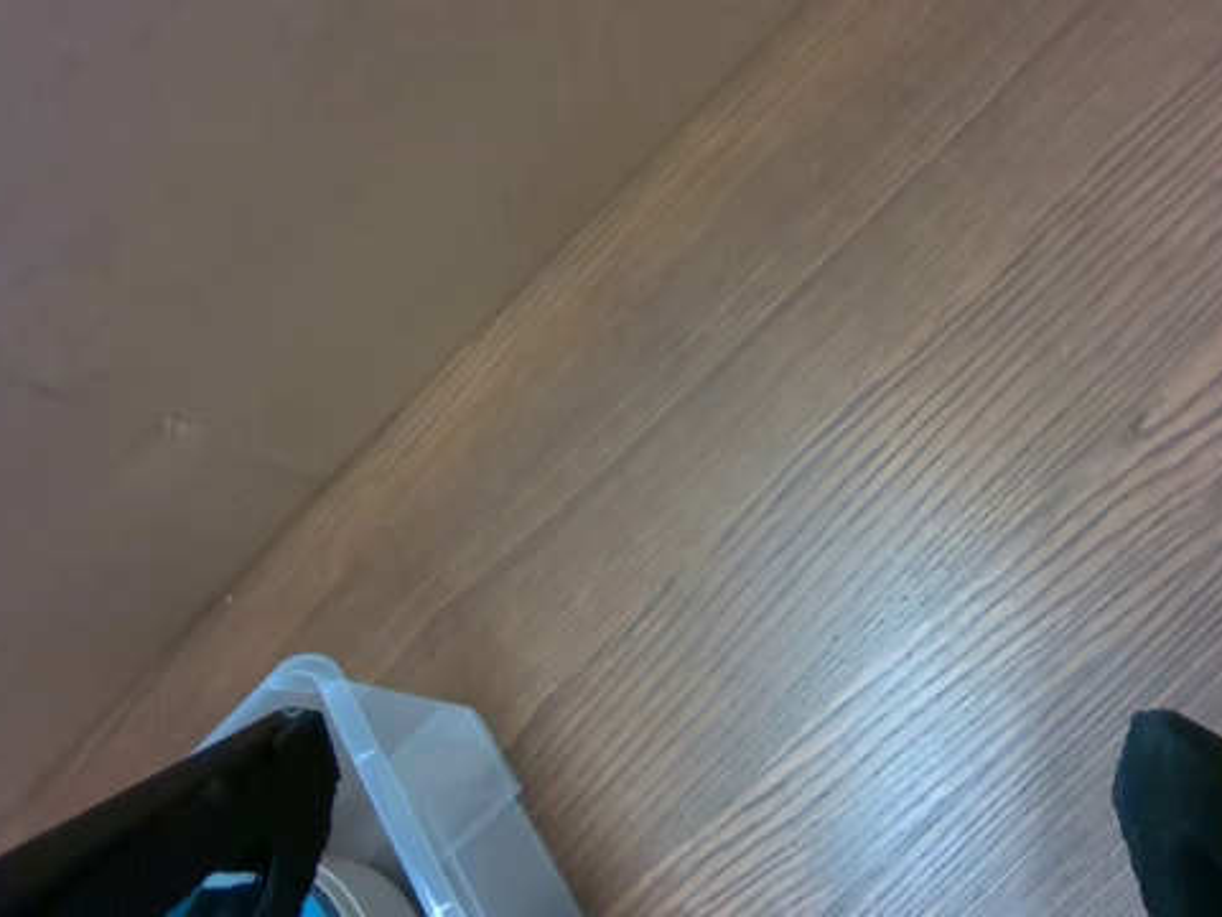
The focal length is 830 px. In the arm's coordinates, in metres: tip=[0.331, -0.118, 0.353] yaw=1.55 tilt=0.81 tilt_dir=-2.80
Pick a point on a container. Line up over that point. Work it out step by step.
Container: at (428, 824)
Where the gripper would land: (965, 730)
Offset right in the picture ≈ -0.236 m
Offset up in the picture ≈ -0.043 m
Picture right, in the arm's axes = (cos(yaw), sin(yaw)) = (cos(1.55), sin(1.55)) = (0.021, 1.000)
Picture up, in the arm's axes = (-sin(yaw), cos(yaw)) = (-1.000, 0.021)
Move = offset right × picture right + offset up × picture up = -0.236 × (0.021, 1.000) + (-0.043) × (-1.000, 0.021) = (0.038, -0.237) m
New position = tip + move = (0.331, -0.118) + (0.038, -0.237) = (0.369, -0.355) m
Length of the move = √(0.038² + (-0.237)²) = 0.240 m
Lined up before moving (within 0.02 m)? 0.240 ≥ 0.02, so no
